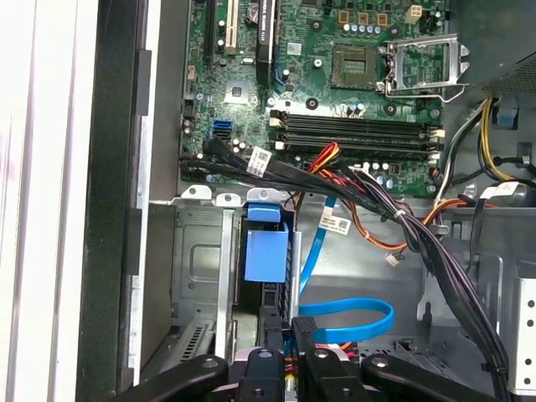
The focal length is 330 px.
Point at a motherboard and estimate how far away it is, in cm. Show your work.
Position in the image: (286, 74)
Edge pixels: (185, 85), (439, 98)
Apparent span = sqrt((439 - 185)^2 + (98 - 85)^2) = 254 px
Actual span ≈ 24.0 cm
Depth = focal length * actual span / apparent span = 330 * 24.0 / 254 = 31.2 cm
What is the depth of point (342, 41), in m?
0.313
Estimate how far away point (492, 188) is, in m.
0.244
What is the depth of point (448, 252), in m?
0.238
